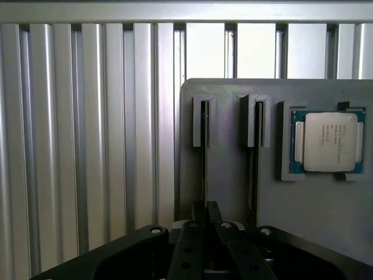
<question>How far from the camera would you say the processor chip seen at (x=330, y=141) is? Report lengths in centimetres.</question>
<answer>16.0</answer>
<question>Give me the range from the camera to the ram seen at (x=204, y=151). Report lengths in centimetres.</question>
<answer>16.2</answer>
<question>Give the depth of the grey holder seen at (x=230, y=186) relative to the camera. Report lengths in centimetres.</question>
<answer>17.6</answer>
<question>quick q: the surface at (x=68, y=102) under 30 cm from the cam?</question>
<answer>Yes</answer>
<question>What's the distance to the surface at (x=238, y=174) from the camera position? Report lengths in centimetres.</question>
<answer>17.5</answer>
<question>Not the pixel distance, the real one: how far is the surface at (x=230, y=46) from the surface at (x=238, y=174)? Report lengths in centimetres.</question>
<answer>10.1</answer>
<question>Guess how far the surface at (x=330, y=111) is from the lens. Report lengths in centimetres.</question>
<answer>16.1</answer>
